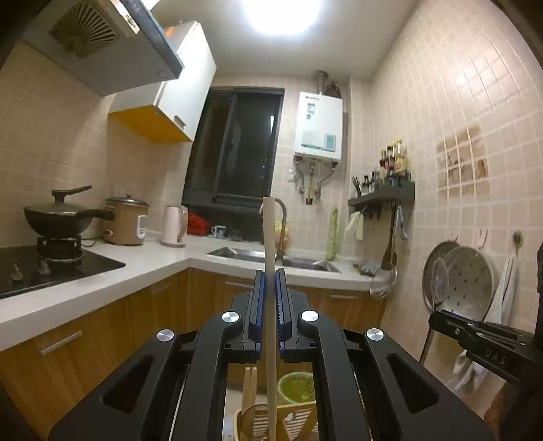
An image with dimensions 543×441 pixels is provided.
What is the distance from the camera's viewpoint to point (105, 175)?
88.2 centimetres

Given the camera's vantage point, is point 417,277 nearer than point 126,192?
Yes

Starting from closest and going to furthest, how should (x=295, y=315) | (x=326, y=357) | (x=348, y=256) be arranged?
(x=326, y=357)
(x=295, y=315)
(x=348, y=256)

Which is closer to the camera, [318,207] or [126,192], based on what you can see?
[126,192]

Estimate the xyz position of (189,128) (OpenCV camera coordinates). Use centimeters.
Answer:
(-53.5, -62.7, 118.1)

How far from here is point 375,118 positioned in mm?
1292

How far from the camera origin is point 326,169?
4.856 feet

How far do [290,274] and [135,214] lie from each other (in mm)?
830

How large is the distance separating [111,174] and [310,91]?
5.390ft

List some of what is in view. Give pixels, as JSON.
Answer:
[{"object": "pale chopstick", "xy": [268, 237]}]

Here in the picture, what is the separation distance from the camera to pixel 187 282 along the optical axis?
3.153 feet

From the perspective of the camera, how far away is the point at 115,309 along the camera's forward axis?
1.440ft

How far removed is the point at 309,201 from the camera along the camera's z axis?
1515 mm

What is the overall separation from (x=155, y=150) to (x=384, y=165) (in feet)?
5.051

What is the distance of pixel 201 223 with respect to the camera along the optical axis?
1542mm

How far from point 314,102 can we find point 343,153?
0.462 meters

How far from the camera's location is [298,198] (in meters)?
1.529

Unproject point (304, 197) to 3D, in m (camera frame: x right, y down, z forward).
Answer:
(0.245, -0.206, 1.526)
